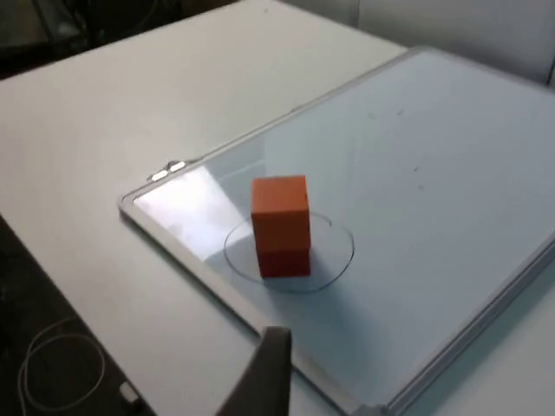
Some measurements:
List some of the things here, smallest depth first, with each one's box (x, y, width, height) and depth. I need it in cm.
- orange cube: [251, 176, 59, 101]; 45.0 cm
- whiteboard: [121, 49, 434, 364]; 63.2 cm

